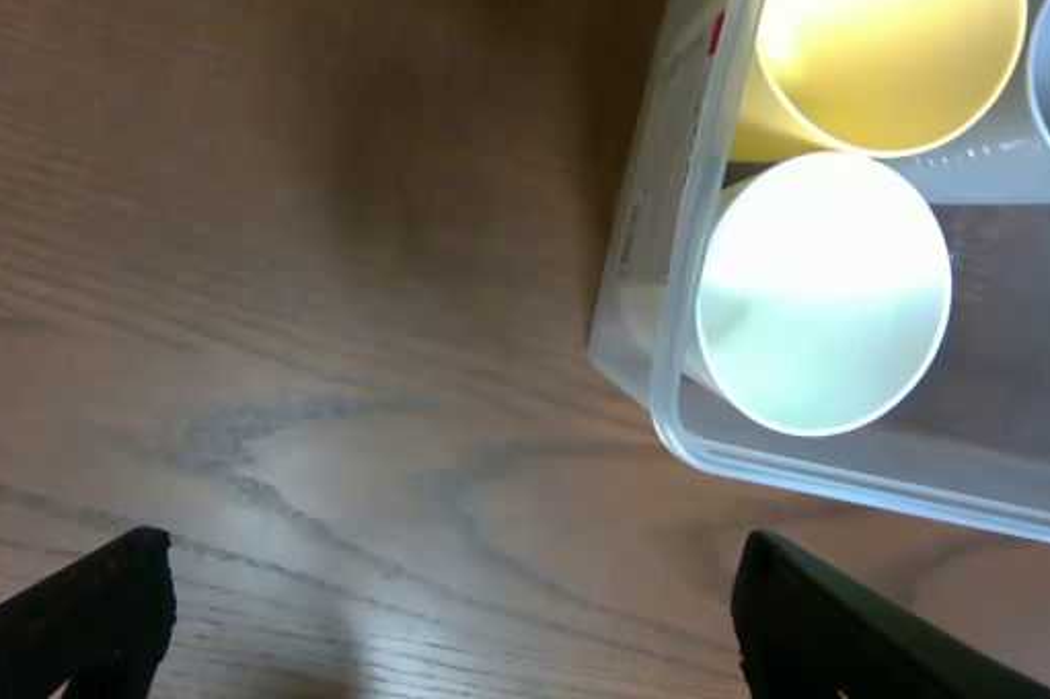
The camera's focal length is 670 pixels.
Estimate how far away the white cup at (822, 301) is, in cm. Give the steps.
True size ≈ 7.7 cm
Opposite edges: (792, 435), (857, 154)
Size in pixels = sqrt((857 - 792)^2 + (435 - 154)^2) = 288 px
Depth = focal length * true size / size in pixels = 670 * 7.7 / 288 = 17.9 cm
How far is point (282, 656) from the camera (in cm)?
26.8
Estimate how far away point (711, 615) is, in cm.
28.7
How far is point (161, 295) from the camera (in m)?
0.248
